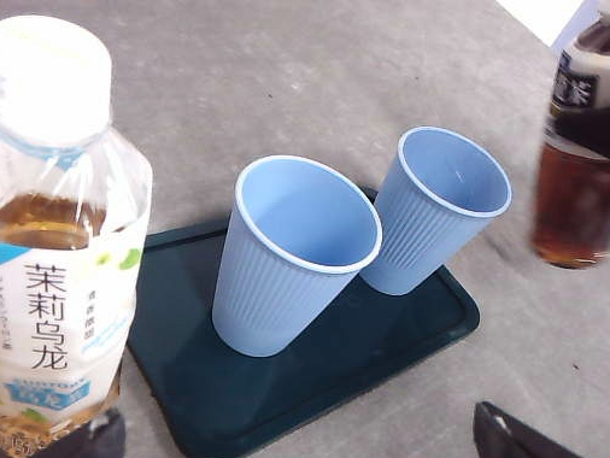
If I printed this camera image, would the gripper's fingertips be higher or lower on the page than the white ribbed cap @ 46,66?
lower
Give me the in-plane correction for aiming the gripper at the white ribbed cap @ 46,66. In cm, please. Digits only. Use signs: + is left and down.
[+6.3, -7.5]
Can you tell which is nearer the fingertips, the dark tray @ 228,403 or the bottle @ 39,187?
bottle
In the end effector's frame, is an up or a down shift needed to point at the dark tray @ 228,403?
down
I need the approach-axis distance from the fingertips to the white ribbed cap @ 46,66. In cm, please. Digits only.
4.0
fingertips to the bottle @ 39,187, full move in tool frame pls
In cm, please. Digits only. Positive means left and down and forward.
[+7.2, -4.5, +4.5]
